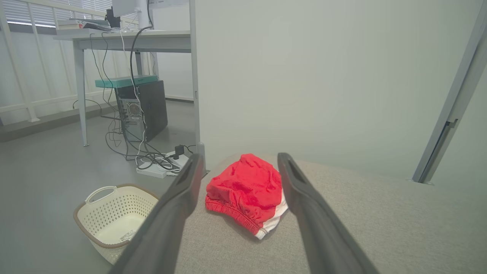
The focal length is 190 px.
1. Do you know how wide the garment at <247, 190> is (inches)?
6.0
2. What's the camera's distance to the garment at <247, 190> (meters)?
0.359
